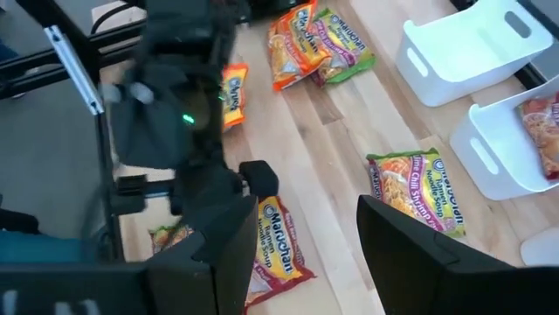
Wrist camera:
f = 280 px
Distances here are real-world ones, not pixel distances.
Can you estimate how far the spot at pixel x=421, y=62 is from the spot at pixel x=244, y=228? Approximately 46.4 cm.
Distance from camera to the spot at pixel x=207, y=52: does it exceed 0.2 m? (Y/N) Y.
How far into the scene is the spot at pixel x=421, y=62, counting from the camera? Approximately 44.5 cm.
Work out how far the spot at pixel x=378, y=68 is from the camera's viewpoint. Approximately 52.7 cm.
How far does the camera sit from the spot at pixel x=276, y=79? Approximately 50.5 cm.
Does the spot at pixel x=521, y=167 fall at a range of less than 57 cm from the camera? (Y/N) Y.
